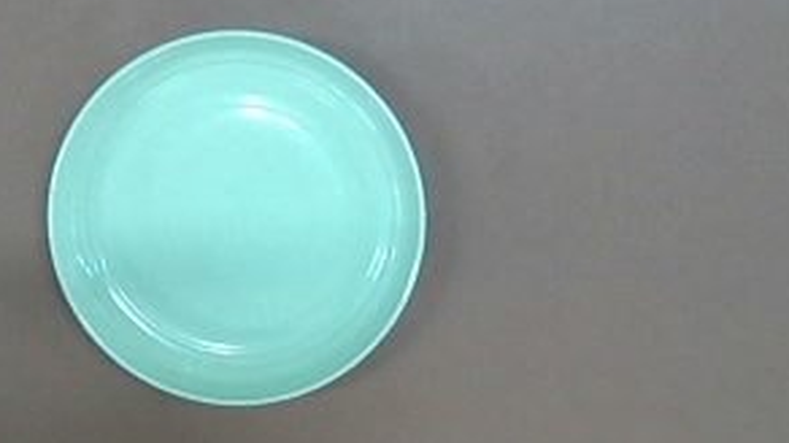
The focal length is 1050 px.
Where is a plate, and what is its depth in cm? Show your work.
Pixel: (239, 206)
Endpoints: (49, 217), (425, 217)
Size in pixels = 425 - 49 = 376 px
True size ≈ 19.8 cm
Distance = focal length · true size / size in pixels = 1050 · 19.8 / 376 = 55.3 cm
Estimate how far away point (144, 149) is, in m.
0.57
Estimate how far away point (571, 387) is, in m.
0.59
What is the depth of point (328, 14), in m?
0.56
